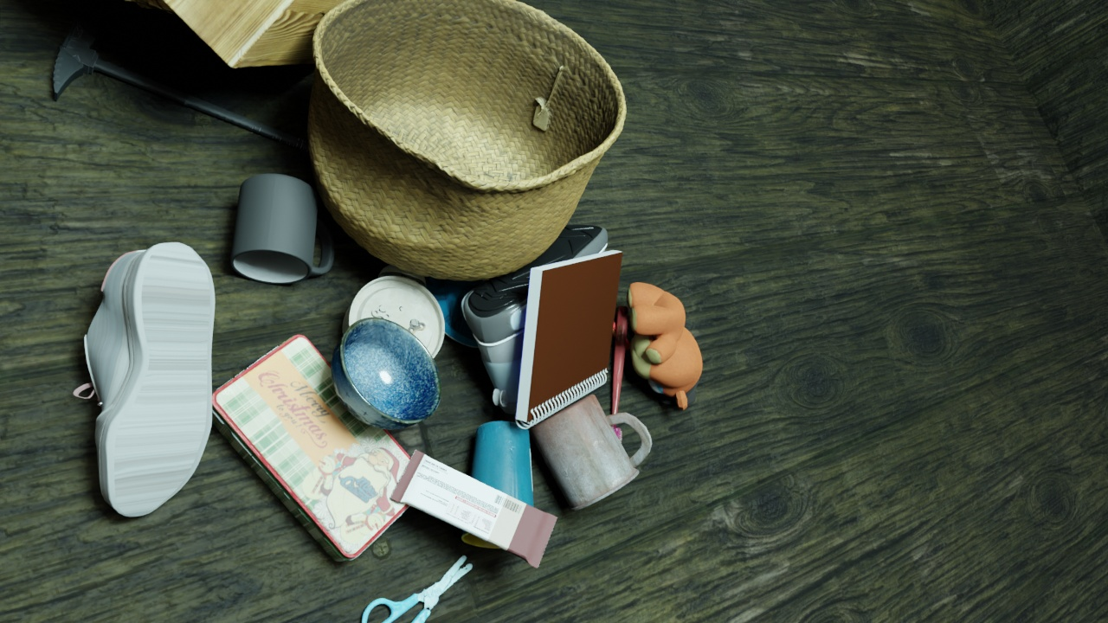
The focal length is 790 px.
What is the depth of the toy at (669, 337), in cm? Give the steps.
Edge pixels: (673, 294), (677, 405)
Real size parallel to the image plane: about 14.2 cm
Apparent size = sqrt((677 - 673)^2 + (405 - 294)^2) = 111 px
Distance from the camera = focal length * real size / apparent size = 790 * 14.2 / 111 = 101.1 cm
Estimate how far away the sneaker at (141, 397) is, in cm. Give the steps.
Edge pixels: (150, 247), (148, 514)
Real size parallel to the image plane: about 23.7 cm
Apparent size = sqrt((150 - 148)^2 + (514 - 247)^2) = 267 px
Distance from the camera = focal length * real size / apparent size = 790 * 23.7 / 267 = 70.1 cm
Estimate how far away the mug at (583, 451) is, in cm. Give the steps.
Edge pixels: (553, 476), (644, 424)
Real size parallel to the image plane: about 11.9 cm
Apparent size = sqrt((644 - 553)^2 + (476 - 424)^2) = 105 px
Distance from the camera = focal length * real size / apparent size = 790 * 11.9 / 105 = 89.5 cm
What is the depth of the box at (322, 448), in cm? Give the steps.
Edge pixels: (248, 366), (388, 528)
Real size parallel to the image plane: about 20.8 cm
Apparent size = sqrt((388 - 248)^2 + (528 - 366)^2) = 214 px
Distance from the camera = focal length * real size / apparent size = 790 * 20.8 / 214 = 76.8 cm
